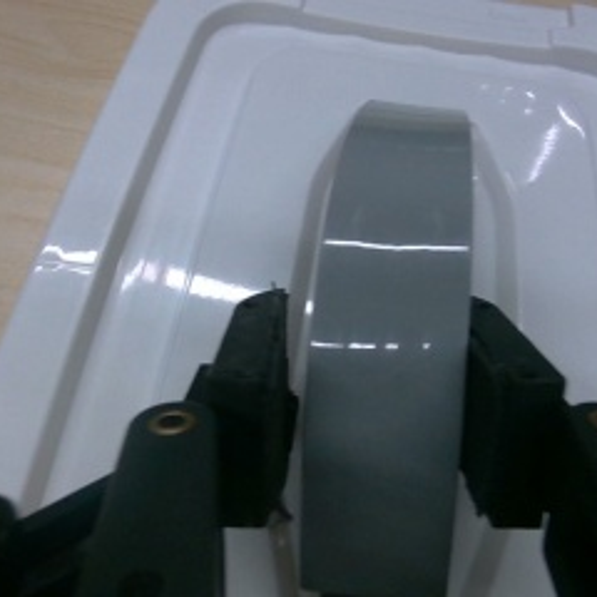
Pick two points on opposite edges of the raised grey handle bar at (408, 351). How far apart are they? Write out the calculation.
Actual span ~ 2.2 cm
Endpoints: (309, 347), (463, 354)
Span in pixels = sqrt((463 - 309)**2 + (354 - 347)**2) = 154 px
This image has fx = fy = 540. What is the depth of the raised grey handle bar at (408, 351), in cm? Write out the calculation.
Depth = focal length * actual span / span in pixels = 540 * 2.2 / 154 = 7.7 cm
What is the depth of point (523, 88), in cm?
16.6
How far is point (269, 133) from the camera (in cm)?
15.2
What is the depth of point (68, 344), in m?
0.117
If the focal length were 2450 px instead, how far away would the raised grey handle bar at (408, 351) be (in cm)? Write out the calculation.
Depth = focal length * actual span / span in pixels = 2450 * 2.2 / 154 = 35.0 cm
